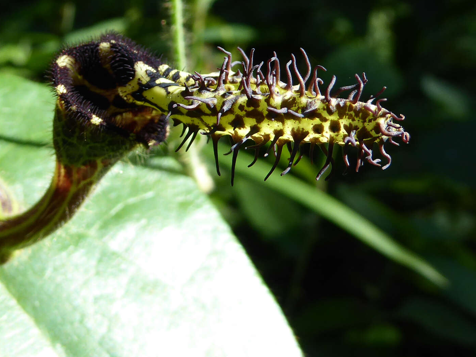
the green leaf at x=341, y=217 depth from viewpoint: 14.7 cm
